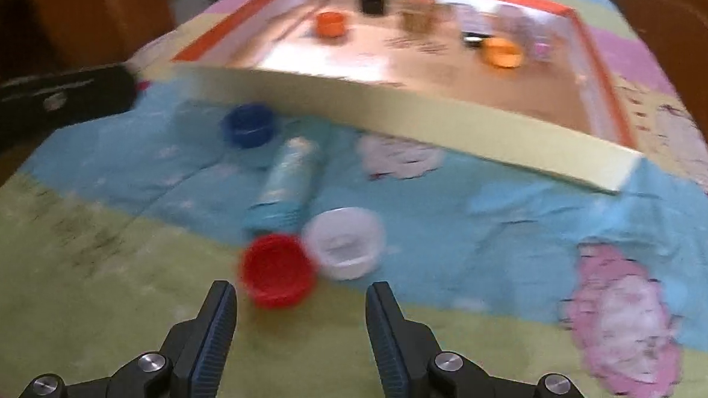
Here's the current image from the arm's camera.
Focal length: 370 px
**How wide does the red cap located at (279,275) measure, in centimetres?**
roughly 2.8 centimeters

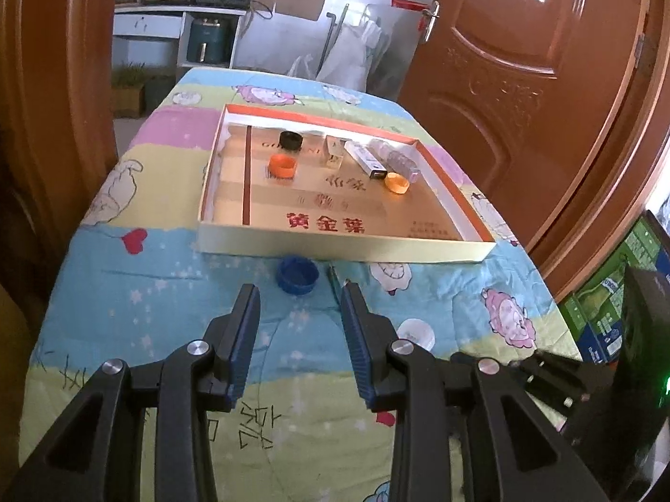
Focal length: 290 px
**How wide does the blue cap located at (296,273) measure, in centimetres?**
roughly 3.0 centimeters

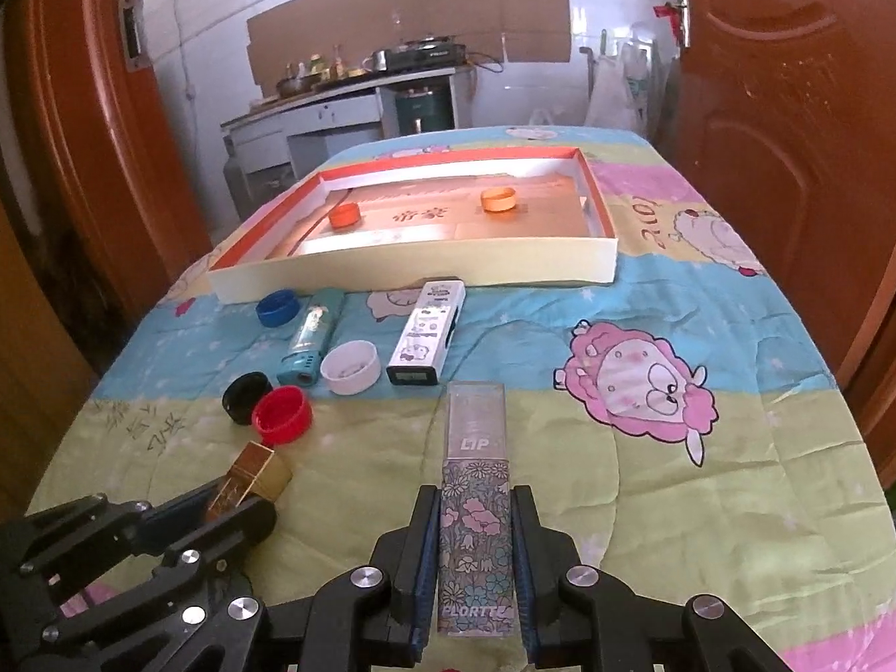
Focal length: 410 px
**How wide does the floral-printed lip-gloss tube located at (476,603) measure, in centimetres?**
roughly 1.9 centimeters

